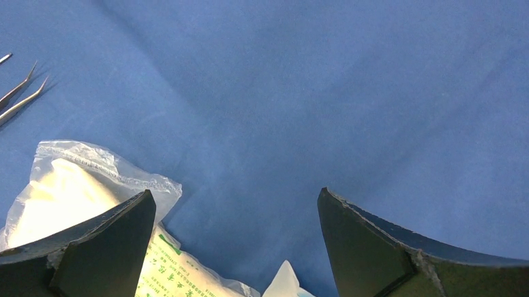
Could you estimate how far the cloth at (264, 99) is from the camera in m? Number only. 0.218
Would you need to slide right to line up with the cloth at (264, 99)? Yes.
